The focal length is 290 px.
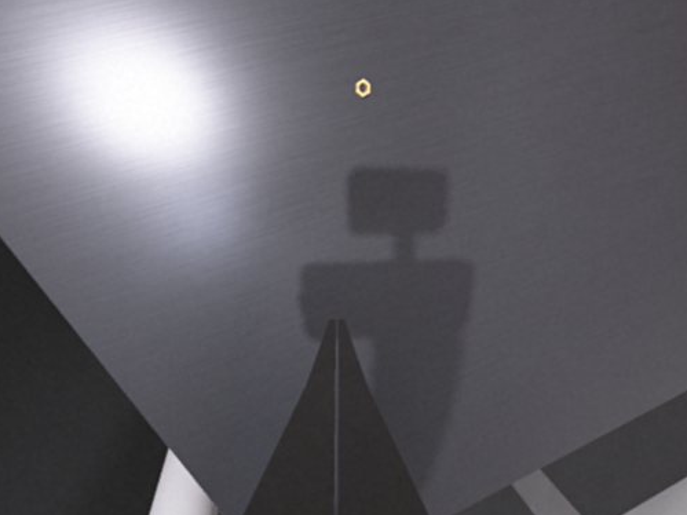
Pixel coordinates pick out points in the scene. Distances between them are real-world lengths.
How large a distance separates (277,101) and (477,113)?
16.6 cm

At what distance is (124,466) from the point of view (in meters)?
0.54

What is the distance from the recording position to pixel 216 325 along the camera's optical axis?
9.93 inches

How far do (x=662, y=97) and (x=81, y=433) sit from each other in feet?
2.93

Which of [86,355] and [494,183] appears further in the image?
[86,355]

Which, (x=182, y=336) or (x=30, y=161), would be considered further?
(x=182, y=336)

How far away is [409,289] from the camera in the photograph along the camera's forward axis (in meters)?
0.29

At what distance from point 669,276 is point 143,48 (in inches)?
24.82

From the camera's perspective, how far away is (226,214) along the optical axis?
224 mm

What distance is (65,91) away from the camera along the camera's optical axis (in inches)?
6.96

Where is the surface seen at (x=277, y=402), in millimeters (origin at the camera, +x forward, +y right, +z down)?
(297, -67, 147)

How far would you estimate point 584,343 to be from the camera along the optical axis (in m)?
0.40

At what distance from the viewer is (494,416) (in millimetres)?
406

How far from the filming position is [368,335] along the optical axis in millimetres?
299

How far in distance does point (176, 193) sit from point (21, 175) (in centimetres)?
8.6

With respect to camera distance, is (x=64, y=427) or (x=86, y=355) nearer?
(x=64, y=427)

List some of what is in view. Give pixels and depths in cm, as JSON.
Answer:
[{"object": "nut", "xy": [366, 88], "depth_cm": 21.8}]

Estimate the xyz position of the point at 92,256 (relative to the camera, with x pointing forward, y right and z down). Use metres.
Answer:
(0.210, -0.178, 0.000)
